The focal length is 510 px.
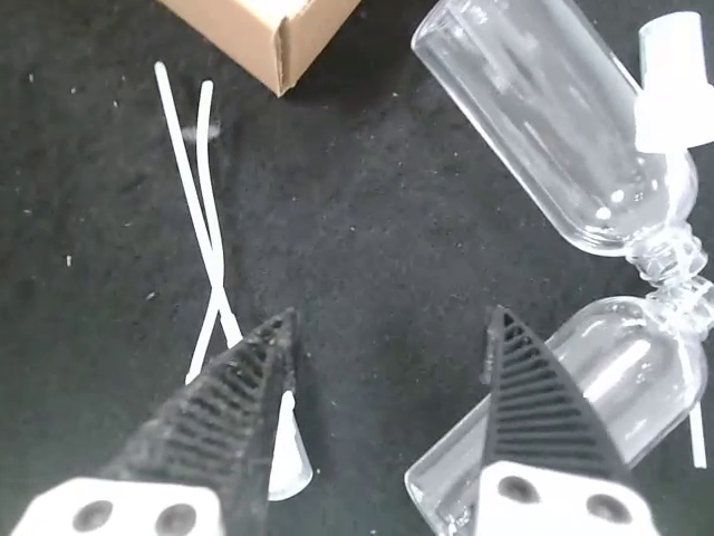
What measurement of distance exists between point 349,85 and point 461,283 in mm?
79

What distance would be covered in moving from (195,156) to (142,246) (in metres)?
0.03

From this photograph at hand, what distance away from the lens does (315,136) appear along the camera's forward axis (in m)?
0.17

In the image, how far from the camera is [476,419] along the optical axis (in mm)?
172

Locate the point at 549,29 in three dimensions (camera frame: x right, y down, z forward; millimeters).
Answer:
(56, -64, 141)

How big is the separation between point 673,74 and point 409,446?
0.15 metres

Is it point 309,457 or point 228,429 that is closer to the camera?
point 228,429

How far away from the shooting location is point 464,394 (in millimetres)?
177

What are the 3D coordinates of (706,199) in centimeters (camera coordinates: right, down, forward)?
(13.3, -2.3, 18.9)

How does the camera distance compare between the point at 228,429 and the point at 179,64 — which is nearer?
the point at 228,429

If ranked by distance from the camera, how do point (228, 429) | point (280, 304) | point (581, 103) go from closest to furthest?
point (228, 429) → point (581, 103) → point (280, 304)

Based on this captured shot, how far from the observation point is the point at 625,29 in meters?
0.18

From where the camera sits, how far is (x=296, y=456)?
0.17 m

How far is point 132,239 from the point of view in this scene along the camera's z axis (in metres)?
0.17

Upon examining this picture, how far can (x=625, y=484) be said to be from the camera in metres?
0.08

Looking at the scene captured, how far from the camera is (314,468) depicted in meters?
0.17

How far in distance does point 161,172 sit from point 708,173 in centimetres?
19.8

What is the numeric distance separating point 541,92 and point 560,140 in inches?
0.58

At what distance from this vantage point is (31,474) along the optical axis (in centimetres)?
16.2

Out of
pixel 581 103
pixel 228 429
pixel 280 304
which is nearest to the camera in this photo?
pixel 228 429

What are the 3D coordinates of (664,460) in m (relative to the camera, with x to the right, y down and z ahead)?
(0.115, 0.073, 0.184)

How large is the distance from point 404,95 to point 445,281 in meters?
0.07
